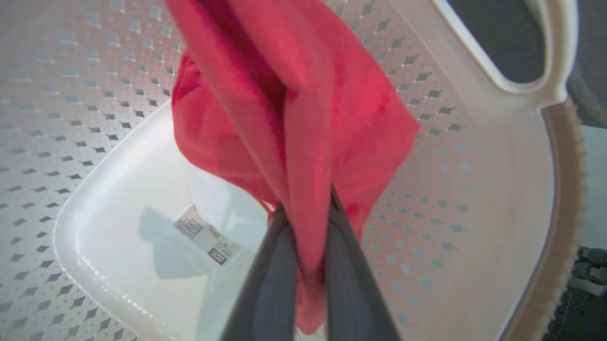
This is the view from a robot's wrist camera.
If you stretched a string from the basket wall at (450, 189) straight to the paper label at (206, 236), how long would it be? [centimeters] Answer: 19.7 cm
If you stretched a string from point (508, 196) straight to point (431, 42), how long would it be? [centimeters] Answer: 9.9 cm
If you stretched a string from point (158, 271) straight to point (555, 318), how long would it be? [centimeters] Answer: 25.5 cm
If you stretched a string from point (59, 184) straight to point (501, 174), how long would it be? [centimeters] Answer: 26.3 cm
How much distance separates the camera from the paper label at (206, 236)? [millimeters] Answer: 202 mm
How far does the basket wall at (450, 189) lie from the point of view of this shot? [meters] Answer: 0.159 m
